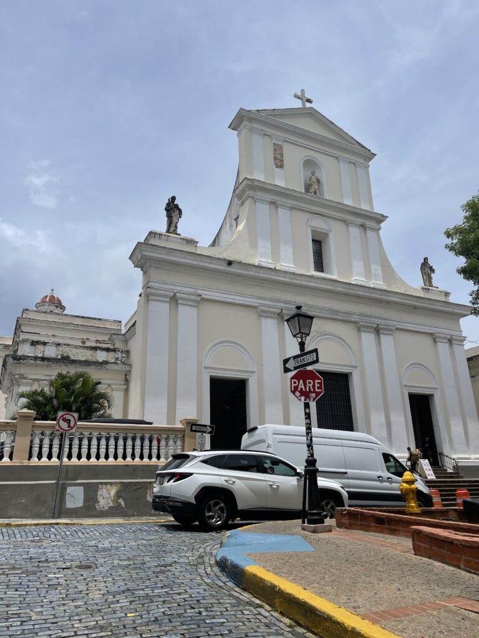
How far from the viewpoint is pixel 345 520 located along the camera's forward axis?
8586 millimetres

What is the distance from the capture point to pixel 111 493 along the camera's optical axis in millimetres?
11742

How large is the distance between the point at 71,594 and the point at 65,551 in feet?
7.00

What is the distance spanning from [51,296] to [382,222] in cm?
2438

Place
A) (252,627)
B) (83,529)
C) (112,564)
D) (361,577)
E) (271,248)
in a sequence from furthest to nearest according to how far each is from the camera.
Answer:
(271,248), (83,529), (112,564), (361,577), (252,627)

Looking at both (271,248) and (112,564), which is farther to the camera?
(271,248)

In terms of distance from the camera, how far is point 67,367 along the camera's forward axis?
70.0ft

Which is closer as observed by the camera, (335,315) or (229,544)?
(229,544)

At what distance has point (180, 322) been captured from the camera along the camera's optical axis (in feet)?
57.1

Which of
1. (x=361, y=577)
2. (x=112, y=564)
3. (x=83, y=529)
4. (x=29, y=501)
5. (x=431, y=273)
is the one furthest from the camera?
(x=431, y=273)

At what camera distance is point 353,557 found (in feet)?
19.0

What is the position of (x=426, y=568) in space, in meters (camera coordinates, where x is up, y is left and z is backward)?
(-2.49, -1.86, -5.12)

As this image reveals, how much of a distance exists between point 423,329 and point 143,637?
68.8 feet

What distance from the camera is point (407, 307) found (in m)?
22.4

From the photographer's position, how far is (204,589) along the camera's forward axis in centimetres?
490

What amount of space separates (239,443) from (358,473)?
23.2 feet

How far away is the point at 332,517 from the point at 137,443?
16.3 ft

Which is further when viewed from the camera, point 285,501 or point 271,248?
point 271,248

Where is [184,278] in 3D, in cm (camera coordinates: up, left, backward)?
(142, 194, -1811)

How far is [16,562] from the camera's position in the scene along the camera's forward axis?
5.90 metres

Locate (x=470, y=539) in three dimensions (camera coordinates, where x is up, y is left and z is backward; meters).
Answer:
(-2.12, -2.22, -4.94)

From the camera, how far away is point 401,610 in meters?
3.80

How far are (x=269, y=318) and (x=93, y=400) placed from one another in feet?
22.6
